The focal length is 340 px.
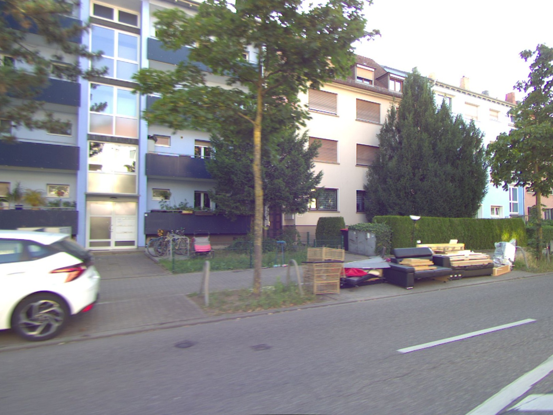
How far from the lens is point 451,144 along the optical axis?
60.6 ft

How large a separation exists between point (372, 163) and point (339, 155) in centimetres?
244

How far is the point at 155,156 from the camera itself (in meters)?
17.0

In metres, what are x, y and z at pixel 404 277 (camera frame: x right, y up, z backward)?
(3.16, -1.67, -8.27)

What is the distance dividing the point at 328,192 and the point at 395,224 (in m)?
7.65

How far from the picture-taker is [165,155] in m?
17.2

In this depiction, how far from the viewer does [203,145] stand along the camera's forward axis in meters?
19.5

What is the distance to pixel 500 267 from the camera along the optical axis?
1070 cm

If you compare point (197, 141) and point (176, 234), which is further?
point (197, 141)

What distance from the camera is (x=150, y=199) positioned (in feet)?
58.7

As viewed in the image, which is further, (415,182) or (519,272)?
(415,182)

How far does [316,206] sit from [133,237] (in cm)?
1060

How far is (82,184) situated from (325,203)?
530 inches

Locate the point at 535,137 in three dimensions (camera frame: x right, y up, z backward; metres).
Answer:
(8.52, 2.21, -10.82)

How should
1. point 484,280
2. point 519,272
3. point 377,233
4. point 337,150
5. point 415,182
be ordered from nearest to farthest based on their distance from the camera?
point 484,280, point 519,272, point 377,233, point 415,182, point 337,150

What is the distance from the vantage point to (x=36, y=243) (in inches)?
198

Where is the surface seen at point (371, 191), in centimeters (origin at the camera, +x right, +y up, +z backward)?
(607, 101, -2145)

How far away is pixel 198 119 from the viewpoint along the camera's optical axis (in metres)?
6.00

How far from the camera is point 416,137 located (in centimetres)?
1926

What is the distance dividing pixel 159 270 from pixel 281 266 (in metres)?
3.82

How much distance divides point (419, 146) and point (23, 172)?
19729 mm

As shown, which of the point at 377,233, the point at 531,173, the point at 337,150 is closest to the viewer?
the point at 531,173

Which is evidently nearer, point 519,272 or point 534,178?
point 519,272
